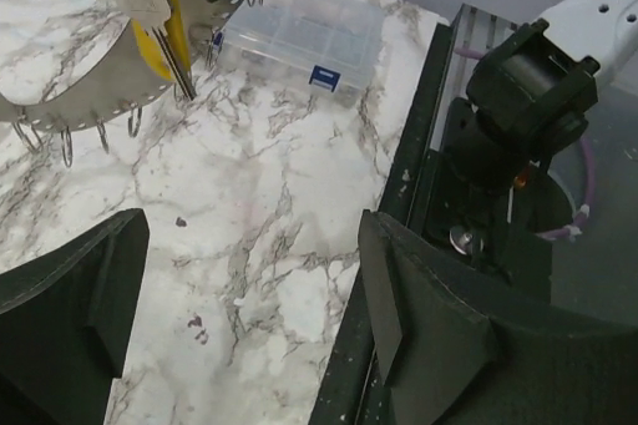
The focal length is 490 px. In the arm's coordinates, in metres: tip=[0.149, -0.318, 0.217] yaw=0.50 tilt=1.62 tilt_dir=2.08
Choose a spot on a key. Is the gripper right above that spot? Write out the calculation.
Key: at (147, 5)
Spot straight below the gripper: (199, 413)
Error right in the image: about -0.042 m
Error up in the image: about 0.061 m
Image right, in the arm's axes = (cos(yaw), sin(yaw)) = (cos(0.50), sin(0.50)) = (0.878, 0.479)
Image up, in the arm's axes = (-sin(yaw), cos(yaw)) = (-0.479, 0.878)
Move = error right * image right + error up * image up = -0.042 * (0.878, 0.479) + 0.061 * (-0.479, 0.878) = (-0.066, 0.033) m
Target = tip + move = (0.149, -0.318) + (-0.066, 0.033) = (0.083, -0.285) m
Length of the move = sqrt((-0.066)^2 + 0.033^2) = 0.074 m
Lined up (within 0.02 m)? 0.074 >= 0.02, so no
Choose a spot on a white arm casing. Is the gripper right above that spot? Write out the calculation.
White arm casing: at (609, 18)
Spot straight below the gripper: (199, 413)
Error right in the image: about 0.249 m
Error up in the image: about 0.216 m
Image right, in the arm's axes = (cos(yaw), sin(yaw)) = (cos(0.50), sin(0.50)) = (0.878, 0.479)
Image up, in the arm's axes = (-sin(yaw), cos(yaw)) = (-0.479, 0.878)
Move = error right * image right + error up * image up = 0.249 * (0.878, 0.479) + 0.216 * (-0.479, 0.878) = (0.115, 0.309) m
Target = tip + move = (0.149, -0.318) + (0.115, 0.309) = (0.264, -0.009) m
Length of the move = sqrt(0.115^2 + 0.309^2) = 0.330 m
Lined up (within 0.02 m)? 0.330 >= 0.02, so no
